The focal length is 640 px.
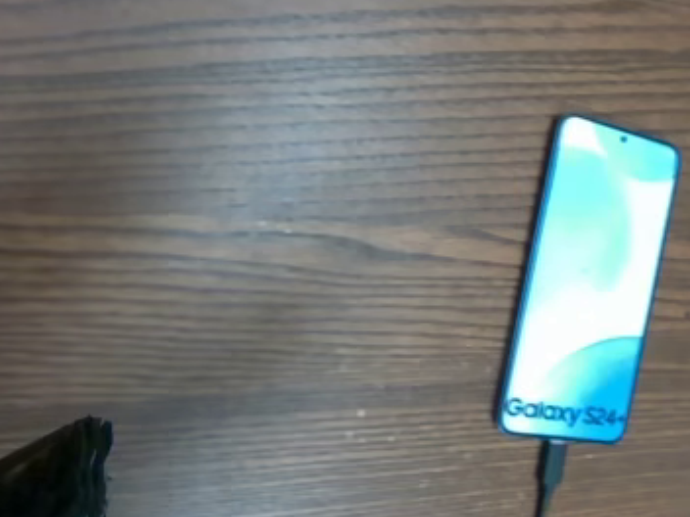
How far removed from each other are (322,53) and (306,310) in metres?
0.108

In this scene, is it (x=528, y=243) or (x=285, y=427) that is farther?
(x=528, y=243)

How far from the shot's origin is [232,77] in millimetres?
260

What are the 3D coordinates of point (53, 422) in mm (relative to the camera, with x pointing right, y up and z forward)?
(-109, -62, 257)

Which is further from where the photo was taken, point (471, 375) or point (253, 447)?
point (471, 375)

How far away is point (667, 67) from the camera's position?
312mm

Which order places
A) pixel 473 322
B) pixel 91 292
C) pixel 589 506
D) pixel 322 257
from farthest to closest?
pixel 589 506, pixel 473 322, pixel 322 257, pixel 91 292

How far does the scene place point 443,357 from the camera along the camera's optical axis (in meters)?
0.295

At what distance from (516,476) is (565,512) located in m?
0.037

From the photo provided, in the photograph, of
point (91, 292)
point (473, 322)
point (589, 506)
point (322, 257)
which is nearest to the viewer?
point (91, 292)

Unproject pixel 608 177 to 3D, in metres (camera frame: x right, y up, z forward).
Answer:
(0.129, 0.040, 0.299)

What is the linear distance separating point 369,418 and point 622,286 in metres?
0.141

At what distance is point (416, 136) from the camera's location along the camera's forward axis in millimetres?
282

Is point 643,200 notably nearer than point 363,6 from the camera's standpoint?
No

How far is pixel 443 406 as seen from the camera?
297 millimetres

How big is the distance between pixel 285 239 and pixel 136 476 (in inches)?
4.36

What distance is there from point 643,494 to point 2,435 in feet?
1.003

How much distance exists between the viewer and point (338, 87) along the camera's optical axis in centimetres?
27.1

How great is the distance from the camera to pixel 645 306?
12.25 inches

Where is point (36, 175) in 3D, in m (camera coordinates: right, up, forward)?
(-0.112, 0.031, 0.247)

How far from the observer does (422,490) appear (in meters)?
0.298

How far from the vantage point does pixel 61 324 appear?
0.254 meters

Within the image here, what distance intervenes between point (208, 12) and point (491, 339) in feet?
0.619
